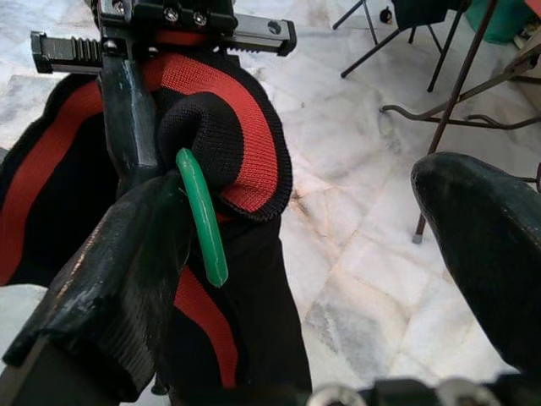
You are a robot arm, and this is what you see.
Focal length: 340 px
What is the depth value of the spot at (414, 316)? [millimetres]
893

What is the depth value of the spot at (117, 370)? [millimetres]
66

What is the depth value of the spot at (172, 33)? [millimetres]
126

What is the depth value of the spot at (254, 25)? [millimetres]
145

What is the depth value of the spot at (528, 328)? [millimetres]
64

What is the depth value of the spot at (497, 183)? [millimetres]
71

